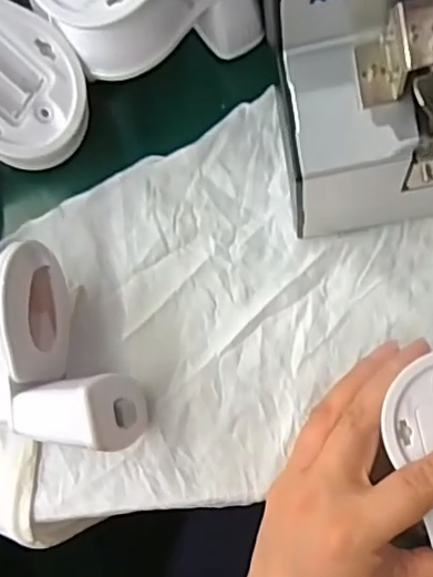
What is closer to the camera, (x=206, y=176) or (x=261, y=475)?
(x=261, y=475)

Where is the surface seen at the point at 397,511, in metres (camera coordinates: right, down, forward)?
(0.077, 0.094, 0.261)

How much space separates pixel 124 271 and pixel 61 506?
0.448 feet

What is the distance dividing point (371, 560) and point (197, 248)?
0.627 feet

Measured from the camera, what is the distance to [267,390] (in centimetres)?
34.5

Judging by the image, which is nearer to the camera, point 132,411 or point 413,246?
point 132,411

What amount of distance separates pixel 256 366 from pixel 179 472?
0.071 meters

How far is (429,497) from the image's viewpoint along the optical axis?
26.0 centimetres

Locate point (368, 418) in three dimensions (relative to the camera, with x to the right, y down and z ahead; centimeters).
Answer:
(6.9, 5.9, 28.9)

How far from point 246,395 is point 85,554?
85.5 cm

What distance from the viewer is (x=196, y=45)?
38.8 centimetres

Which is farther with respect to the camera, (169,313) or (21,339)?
(169,313)

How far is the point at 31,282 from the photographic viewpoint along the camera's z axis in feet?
1.079

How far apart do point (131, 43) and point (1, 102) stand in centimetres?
7.0

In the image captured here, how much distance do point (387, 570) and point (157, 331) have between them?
0.174m

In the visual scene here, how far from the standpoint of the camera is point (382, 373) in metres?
0.299

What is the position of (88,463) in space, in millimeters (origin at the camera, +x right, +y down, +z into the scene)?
(-72, 97, 348)

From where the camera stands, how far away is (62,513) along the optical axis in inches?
13.50

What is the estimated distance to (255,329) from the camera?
0.354 meters

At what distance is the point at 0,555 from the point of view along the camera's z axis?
980mm

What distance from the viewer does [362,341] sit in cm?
34.7
